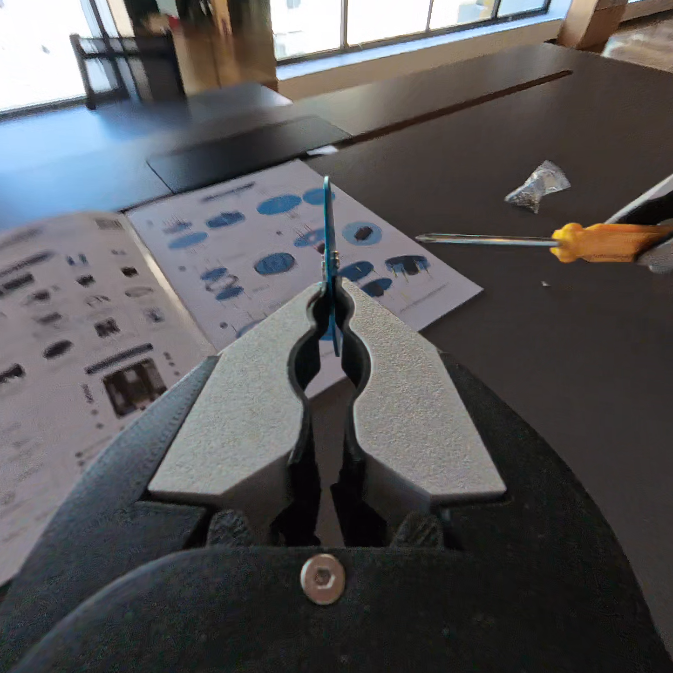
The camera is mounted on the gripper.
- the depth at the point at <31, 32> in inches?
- I'd say 91.8 in.
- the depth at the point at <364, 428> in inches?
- I'd say 3.0 in.
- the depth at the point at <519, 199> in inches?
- I'd say 15.7 in.
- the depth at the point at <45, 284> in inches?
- I'd say 11.1 in.
